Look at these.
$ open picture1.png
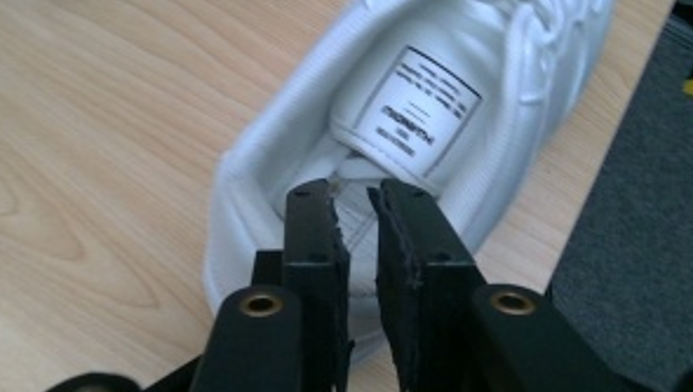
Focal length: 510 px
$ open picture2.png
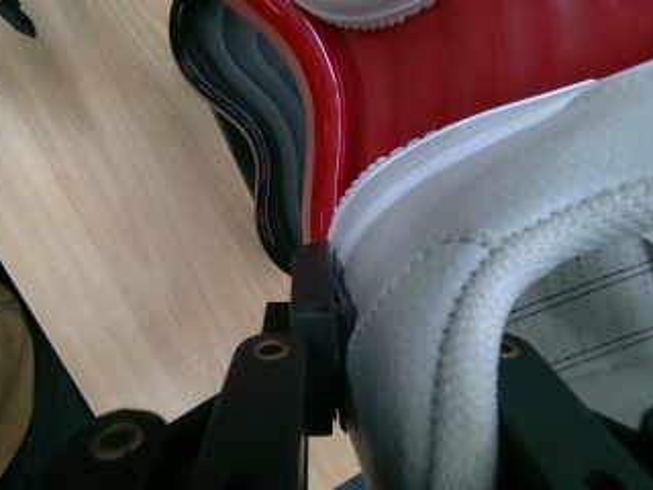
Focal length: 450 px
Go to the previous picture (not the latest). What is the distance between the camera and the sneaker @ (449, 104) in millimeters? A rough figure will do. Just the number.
174
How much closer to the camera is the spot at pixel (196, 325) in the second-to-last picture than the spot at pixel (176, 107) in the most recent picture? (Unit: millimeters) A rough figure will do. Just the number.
241
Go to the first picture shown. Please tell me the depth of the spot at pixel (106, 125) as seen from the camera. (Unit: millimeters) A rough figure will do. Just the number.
234
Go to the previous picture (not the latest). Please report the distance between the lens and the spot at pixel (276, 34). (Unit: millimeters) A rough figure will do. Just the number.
264
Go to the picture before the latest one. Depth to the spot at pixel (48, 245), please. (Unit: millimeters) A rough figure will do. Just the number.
213
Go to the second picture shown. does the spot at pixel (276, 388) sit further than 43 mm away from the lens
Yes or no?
yes
